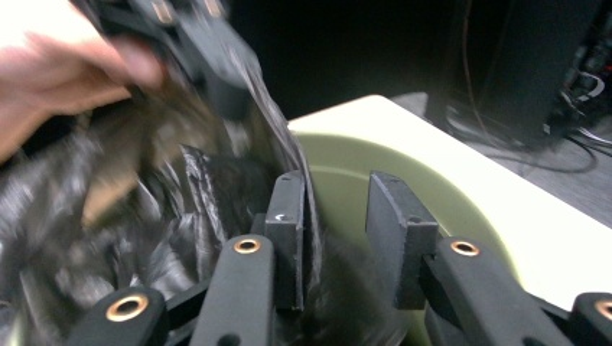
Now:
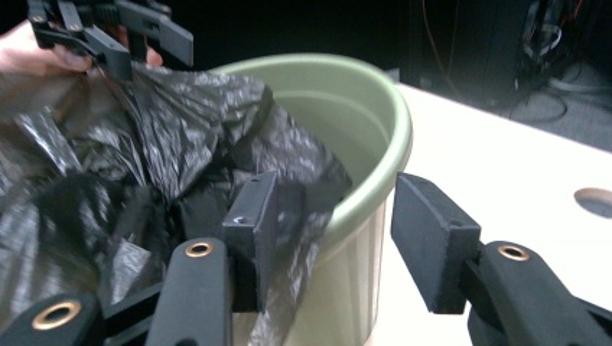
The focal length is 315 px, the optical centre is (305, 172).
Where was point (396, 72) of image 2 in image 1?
[422, 99]
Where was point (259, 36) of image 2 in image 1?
[291, 42]
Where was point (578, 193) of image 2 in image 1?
out of view
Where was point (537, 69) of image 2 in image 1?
[573, 115]
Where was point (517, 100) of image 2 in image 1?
[545, 144]
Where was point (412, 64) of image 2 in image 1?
[441, 87]
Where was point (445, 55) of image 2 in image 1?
[477, 88]
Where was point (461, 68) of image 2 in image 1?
[492, 104]
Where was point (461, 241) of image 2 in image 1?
on the gripper
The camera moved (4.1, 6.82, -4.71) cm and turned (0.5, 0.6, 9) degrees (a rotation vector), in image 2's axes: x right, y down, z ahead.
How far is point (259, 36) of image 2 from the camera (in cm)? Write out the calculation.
Same point in image 1: (291, 42)
Lens distortion: small
Without the rotation = (291, 42) rotated by (-0.5, -0.6, -9) degrees = (268, 49)
Parallax in y = 49 - 36 = 13 px
Pixels from centre = 49 - 172 = -123 px
Depth = (focal length × move down - pixels from centre × move ahead) / parallax = (315 × 6.82 - (-123) × (-4.71)) / 13 = (2148.3 - 579.33) / 13 = 1568.97 / 13 = 120.7 cm
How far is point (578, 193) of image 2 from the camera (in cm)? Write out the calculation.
Same point in image 1: out of view, so can't triangulate
Depth ≈ 34.2 cm
